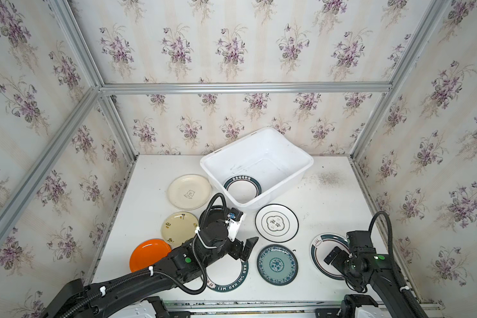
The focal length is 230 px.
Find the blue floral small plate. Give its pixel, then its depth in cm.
(277, 265), 86.4 cm
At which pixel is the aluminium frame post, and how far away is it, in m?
(134, 154), 1.241 m
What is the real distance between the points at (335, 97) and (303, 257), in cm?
71.8
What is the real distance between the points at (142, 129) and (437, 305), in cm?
138.6
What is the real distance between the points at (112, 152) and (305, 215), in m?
0.926
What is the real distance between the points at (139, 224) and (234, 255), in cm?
48.0
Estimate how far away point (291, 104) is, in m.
1.095
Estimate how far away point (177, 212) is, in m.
1.011
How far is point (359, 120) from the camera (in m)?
1.139
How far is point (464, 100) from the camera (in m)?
0.731
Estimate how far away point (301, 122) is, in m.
1.163
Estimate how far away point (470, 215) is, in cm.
69.3
